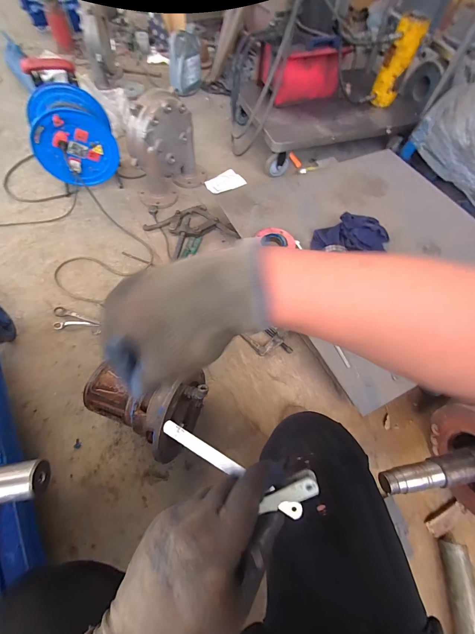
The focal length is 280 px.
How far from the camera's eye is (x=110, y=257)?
108.4 cm

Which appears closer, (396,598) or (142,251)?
(396,598)

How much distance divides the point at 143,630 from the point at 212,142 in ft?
5.783

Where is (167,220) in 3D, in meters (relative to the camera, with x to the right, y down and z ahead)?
(-0.301, -0.415, 1.181)

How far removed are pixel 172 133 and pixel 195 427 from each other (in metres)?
1.093

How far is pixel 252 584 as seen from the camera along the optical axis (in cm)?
20.9

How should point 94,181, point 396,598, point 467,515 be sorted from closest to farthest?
point 396,598 → point 467,515 → point 94,181

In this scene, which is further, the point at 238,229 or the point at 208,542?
the point at 238,229

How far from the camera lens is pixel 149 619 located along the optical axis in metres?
0.181

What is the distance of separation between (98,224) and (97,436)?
32.68 inches

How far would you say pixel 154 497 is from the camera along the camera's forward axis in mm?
726

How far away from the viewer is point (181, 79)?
1.646 meters

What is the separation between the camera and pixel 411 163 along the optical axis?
1387 millimetres

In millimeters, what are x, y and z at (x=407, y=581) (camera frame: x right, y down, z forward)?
(209, 326, 339)

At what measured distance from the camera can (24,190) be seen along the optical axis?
48.64 inches

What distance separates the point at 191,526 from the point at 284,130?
1.468m

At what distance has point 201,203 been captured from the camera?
4.135 feet

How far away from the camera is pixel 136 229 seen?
117.0 centimetres

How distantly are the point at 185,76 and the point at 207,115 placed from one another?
27.7 centimetres

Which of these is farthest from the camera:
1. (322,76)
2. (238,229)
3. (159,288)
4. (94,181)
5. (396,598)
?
(322,76)

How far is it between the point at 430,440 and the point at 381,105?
1582 millimetres

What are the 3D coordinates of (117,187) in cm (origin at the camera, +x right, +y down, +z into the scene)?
(-55.3, -59.6, 126.4)

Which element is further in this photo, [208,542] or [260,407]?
[260,407]
